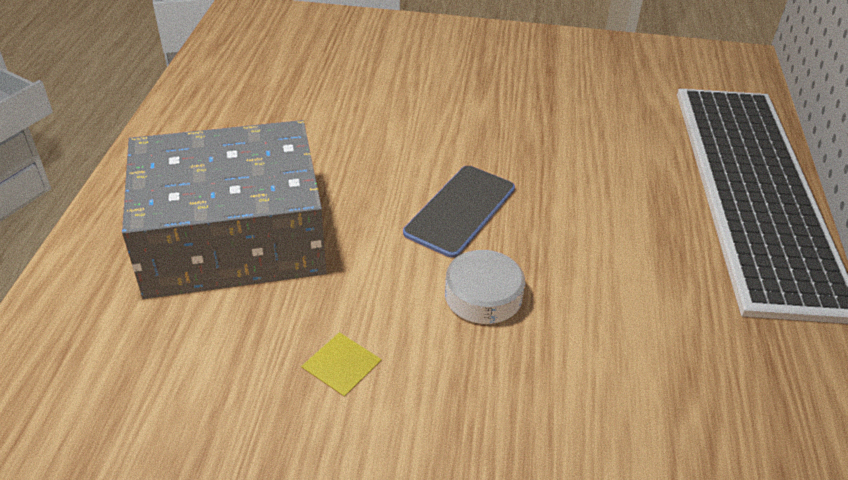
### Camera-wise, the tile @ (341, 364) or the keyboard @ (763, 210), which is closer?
tile

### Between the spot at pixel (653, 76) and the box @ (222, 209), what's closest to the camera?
box @ (222, 209)

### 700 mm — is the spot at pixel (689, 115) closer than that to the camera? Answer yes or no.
No.

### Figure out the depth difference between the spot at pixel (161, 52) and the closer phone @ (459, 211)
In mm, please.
1919

